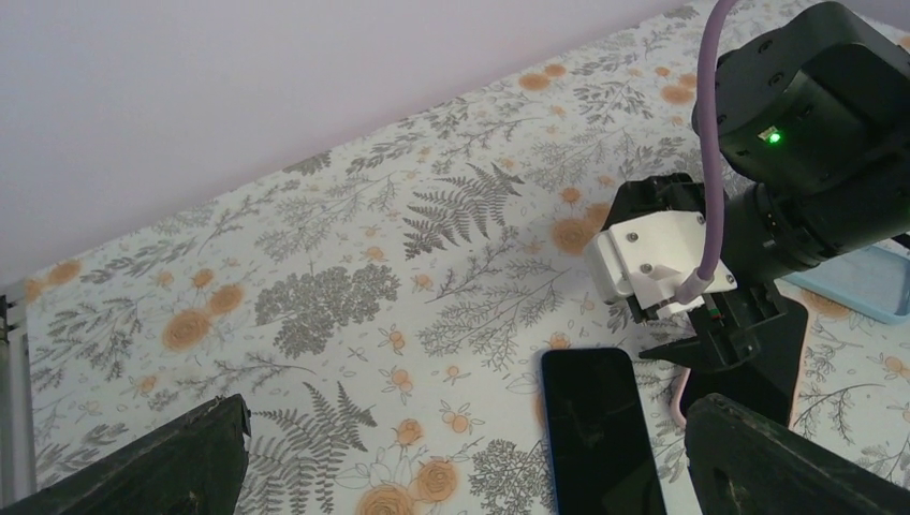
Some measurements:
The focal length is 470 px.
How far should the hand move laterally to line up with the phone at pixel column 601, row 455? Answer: right: 97 millimeters
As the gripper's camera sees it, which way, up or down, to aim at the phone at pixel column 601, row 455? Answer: down
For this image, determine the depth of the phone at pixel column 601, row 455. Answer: 321 millimeters
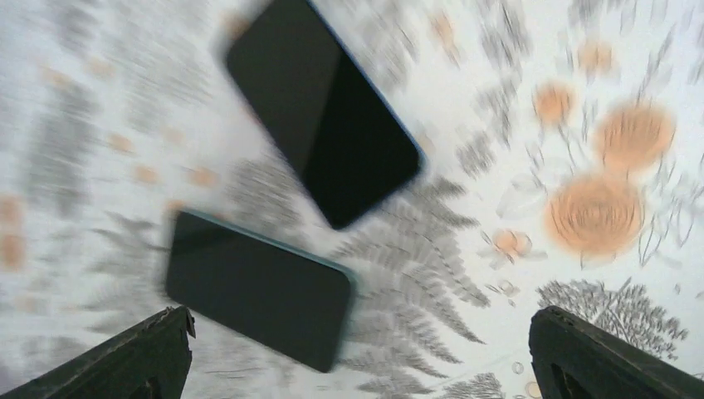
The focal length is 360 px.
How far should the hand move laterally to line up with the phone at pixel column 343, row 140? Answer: left: 10 millimeters
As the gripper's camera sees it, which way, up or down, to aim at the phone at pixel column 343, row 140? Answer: up
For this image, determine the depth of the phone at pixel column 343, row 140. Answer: 210 millimeters
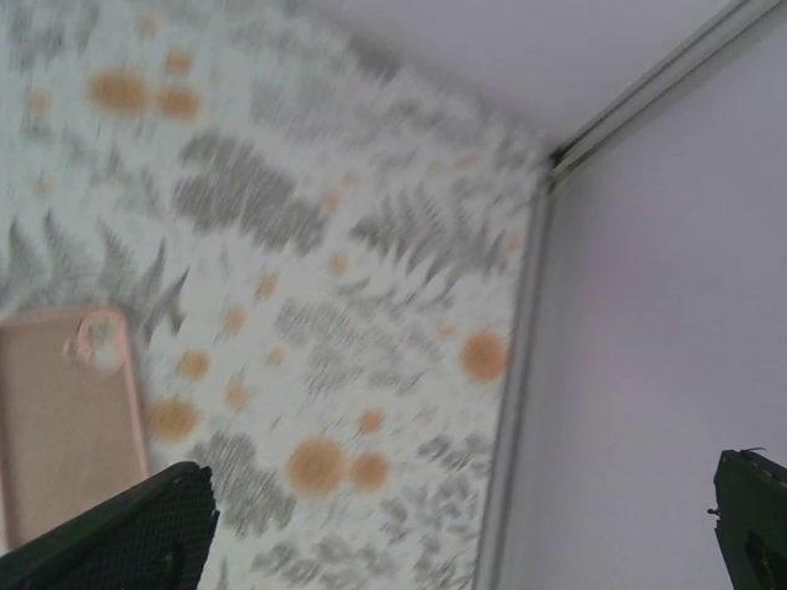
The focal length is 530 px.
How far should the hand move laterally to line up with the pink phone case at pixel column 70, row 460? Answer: left: 253 millimeters
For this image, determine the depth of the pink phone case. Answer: 332 millimeters
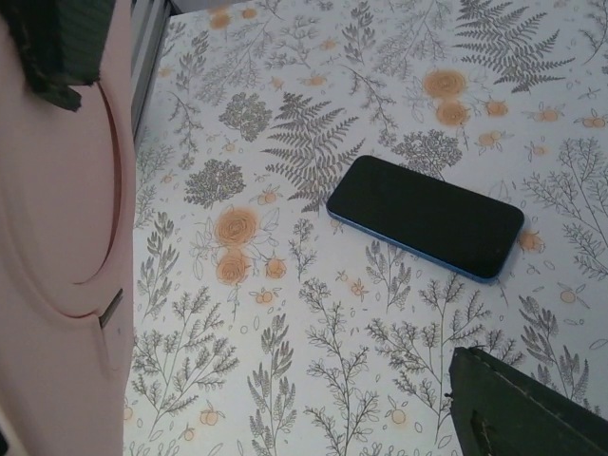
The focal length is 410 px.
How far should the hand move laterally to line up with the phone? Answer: right: 119 millimeters
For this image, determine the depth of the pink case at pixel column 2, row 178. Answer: 51 millimeters
